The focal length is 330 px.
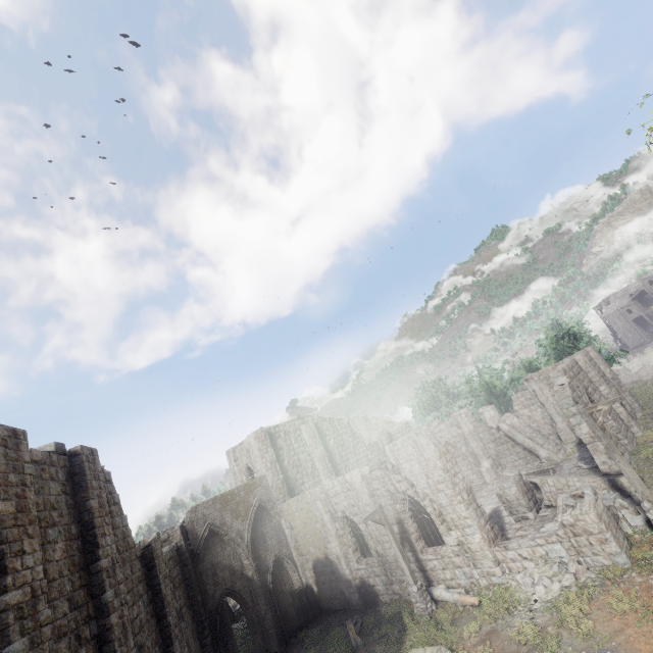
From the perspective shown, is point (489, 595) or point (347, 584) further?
point (347, 584)

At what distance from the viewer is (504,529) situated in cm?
1792

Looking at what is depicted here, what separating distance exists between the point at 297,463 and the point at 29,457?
71.0 feet

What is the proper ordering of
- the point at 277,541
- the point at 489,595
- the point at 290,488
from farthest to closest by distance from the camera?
the point at 290,488 > the point at 277,541 > the point at 489,595

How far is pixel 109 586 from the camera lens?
10992 mm

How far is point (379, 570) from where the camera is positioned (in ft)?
62.1

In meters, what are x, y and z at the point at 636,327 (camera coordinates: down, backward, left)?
(0.10, -63.00, -59.75)

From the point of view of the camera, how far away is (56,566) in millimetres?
9539

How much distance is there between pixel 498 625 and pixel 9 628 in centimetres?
1429

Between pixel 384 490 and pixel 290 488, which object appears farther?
pixel 290 488

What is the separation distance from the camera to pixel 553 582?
38.9 ft

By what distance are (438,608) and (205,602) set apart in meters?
13.5

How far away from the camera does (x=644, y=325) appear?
6556 centimetres

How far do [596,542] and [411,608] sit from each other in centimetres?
952

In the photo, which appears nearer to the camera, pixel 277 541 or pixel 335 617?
pixel 335 617

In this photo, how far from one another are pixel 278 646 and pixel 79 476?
1760cm

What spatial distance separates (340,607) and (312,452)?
11.1m

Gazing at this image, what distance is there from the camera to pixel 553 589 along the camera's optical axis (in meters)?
11.6

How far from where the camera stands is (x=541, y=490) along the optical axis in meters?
18.5

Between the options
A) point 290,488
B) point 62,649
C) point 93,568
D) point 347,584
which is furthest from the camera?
point 290,488

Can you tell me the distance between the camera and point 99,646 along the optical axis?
10.1 metres

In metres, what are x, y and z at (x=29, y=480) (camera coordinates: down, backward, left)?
(4.27, -9.09, 8.28)

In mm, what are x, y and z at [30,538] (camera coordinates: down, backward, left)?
(5451, -8406, 7631)
